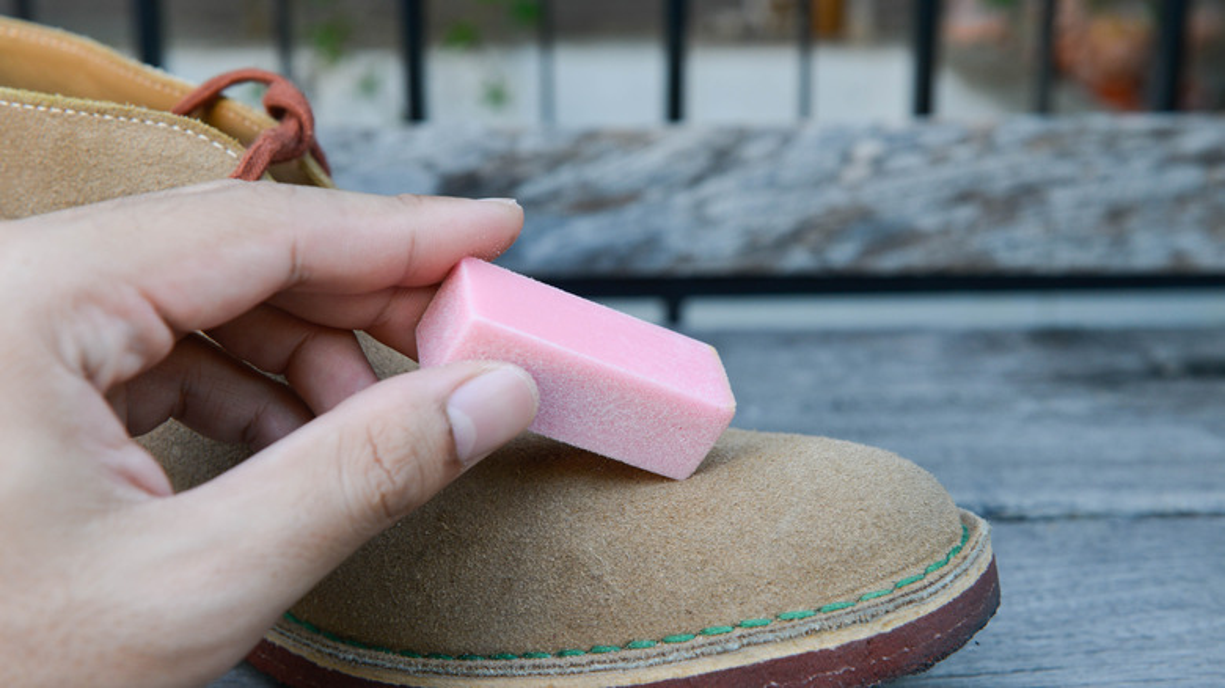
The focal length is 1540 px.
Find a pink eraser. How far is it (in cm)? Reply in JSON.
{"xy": [586, 368], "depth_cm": 22.9}
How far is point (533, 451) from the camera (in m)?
0.254
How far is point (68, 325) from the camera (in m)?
0.192
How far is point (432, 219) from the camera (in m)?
0.229
